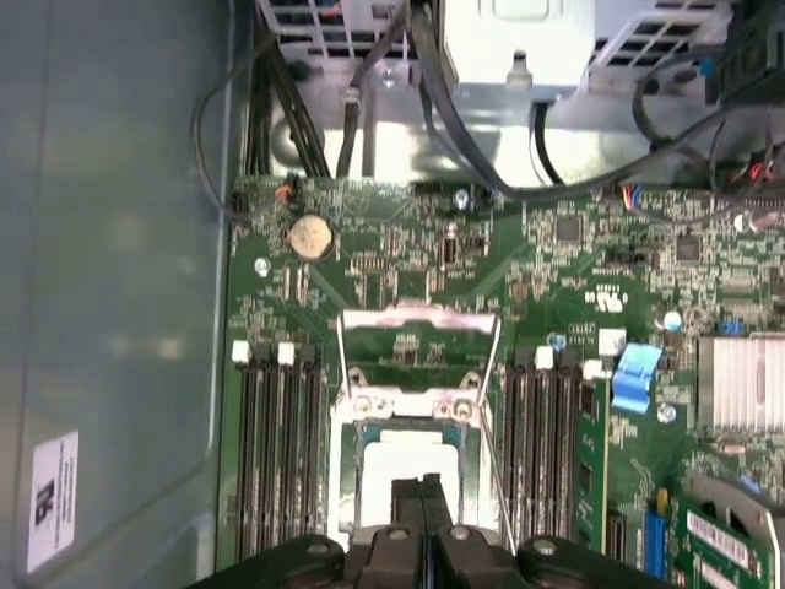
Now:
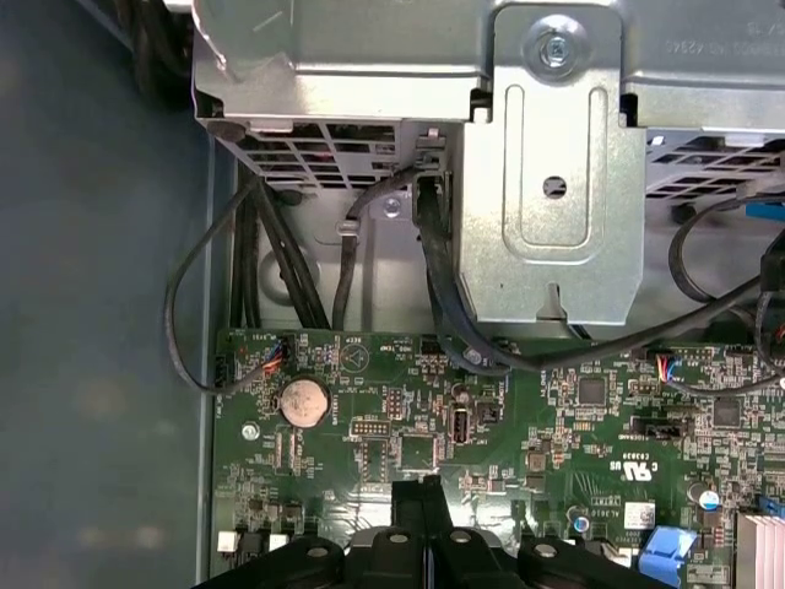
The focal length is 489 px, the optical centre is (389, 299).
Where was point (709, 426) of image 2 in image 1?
[672, 261]
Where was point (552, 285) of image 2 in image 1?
[520, 52]
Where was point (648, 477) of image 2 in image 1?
[619, 308]
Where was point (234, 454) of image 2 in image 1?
[247, 287]
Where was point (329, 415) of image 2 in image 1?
[333, 251]
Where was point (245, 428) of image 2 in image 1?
[258, 263]
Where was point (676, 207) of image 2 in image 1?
[642, 81]
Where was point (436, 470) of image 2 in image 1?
[428, 300]
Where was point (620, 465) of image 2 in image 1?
[593, 296]
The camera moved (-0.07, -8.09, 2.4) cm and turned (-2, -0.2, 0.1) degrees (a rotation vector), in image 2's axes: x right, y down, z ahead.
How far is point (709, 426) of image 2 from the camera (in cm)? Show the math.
In image 1: (672, 261)
Lens distortion: small
Corrected for the turn = (672, 261) rotated by (2, 0.2, -0.1) degrees = (675, 243)
Disparity in y = 243 - 426 = -183 px
Pixels from centre = 243 - 299 = -56 px
Depth = (focal length * move down - pixels from centre * move ahead) / disparity = (489 * (-8.09) - (-56) * 2.4) / (-183) = (-3956.01 - (-134.4)) / (-183) = -3821.61 / (-183) = 20.9 cm
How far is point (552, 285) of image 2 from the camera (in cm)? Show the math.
In image 1: (520, 52)
Lens distortion: small
Corrected for the turn = (520, 52) rotated by (2, 0.2, -0.1) degrees = (524, 30)
Disparity in y = 30 - 285 = -255 px
Pixels from centre = 30 - 299 = -269 px
Depth = (focal length * move down - pixels from centre * move ahead) / disparity = (489 * (-8.09) - (-269) * 2.4) / (-255) = (-3956.01 - (-645.6)) / (-255) = -3310.41 / (-255) = 13.0 cm
